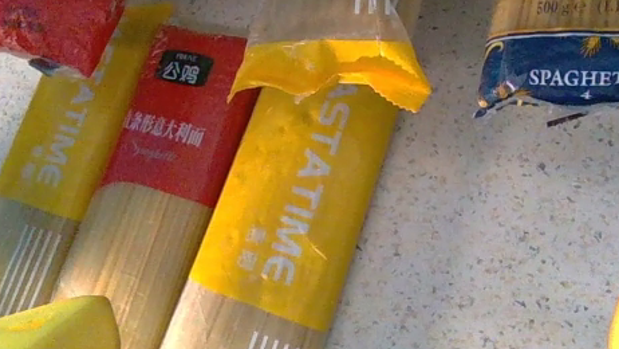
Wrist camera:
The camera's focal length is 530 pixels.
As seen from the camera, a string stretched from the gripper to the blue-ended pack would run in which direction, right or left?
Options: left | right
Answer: right
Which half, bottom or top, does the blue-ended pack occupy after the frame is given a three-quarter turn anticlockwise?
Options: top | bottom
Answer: bottom
